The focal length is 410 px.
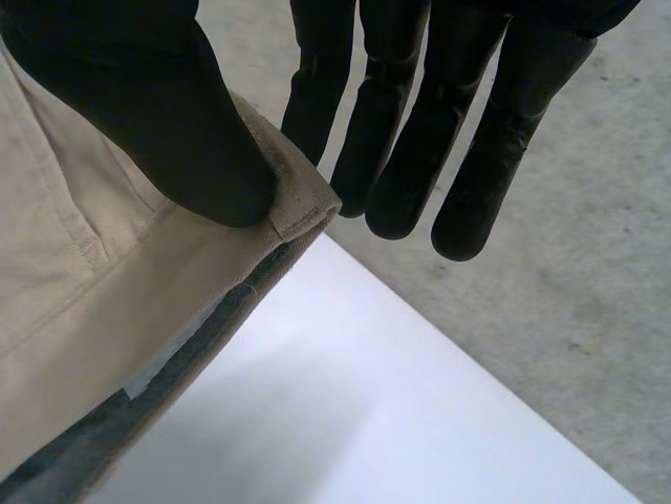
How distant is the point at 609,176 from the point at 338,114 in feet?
1.270

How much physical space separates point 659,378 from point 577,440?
0.442 feet

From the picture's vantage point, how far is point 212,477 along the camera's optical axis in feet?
0.936

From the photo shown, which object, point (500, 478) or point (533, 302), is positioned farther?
point (533, 302)

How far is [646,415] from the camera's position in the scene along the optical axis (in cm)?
52.5

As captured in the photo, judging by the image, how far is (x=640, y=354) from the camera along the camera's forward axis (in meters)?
0.519

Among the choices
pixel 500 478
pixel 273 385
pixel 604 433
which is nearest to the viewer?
pixel 273 385

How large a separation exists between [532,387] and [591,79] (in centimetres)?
41.4

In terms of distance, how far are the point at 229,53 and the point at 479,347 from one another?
0.650 metres

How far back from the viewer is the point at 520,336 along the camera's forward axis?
1.897ft

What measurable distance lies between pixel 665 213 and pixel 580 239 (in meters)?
0.093

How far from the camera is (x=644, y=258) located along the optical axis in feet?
1.654

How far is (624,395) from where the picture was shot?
532mm

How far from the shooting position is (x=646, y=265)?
19.83 inches

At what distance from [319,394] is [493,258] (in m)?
0.337

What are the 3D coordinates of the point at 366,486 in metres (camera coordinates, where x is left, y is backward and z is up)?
(-0.028, -0.335, -0.194)

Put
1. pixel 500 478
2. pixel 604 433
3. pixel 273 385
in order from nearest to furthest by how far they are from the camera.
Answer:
pixel 273 385 < pixel 500 478 < pixel 604 433

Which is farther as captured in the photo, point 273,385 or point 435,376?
point 435,376

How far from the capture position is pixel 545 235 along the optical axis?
0.549 meters

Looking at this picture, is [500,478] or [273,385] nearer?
[273,385]

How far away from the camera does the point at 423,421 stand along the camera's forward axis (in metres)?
0.431

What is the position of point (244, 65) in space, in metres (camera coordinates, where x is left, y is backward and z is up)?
(0.153, -0.725, 0.322)

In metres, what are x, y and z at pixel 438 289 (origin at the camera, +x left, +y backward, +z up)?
(-0.161, -0.621, -0.061)
